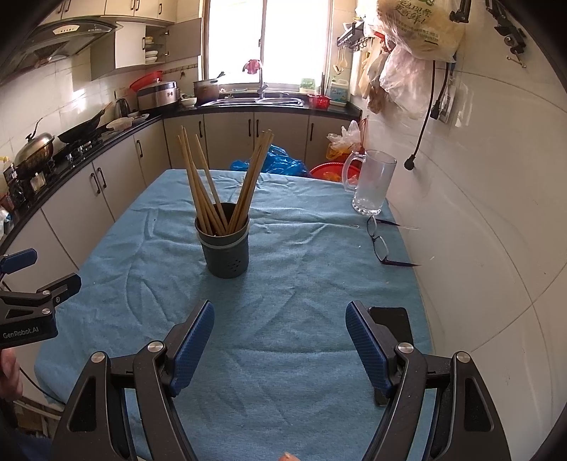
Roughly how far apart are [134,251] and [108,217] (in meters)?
0.92

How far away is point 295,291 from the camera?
0.34 meters

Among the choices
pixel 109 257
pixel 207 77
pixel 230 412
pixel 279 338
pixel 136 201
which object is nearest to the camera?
pixel 230 412

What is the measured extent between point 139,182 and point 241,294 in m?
1.33

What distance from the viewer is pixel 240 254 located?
329mm

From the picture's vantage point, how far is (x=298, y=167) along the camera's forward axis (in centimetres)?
79.5

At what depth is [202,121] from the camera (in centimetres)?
129.4

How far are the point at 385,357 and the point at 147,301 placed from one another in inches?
13.91

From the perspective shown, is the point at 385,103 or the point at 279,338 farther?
the point at 385,103

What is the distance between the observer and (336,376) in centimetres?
24.6

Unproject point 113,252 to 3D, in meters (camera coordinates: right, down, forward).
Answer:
(-0.358, 0.015, 0.369)

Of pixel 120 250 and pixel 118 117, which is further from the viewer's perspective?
pixel 118 117

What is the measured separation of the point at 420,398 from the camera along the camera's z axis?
4.4 cm

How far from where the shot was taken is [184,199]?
51.1 centimetres

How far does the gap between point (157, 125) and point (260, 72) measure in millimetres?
899

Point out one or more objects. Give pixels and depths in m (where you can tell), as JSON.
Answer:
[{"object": "glass mug", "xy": [372, 184]}, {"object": "wrinkled blue cloth", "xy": [283, 284], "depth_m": 0.354}, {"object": "dark grey round holder", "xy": [224, 254], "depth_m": 0.309}]

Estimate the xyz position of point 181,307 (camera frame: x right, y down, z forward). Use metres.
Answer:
(-0.152, 0.098, 0.306)

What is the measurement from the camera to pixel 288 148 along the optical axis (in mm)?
1407
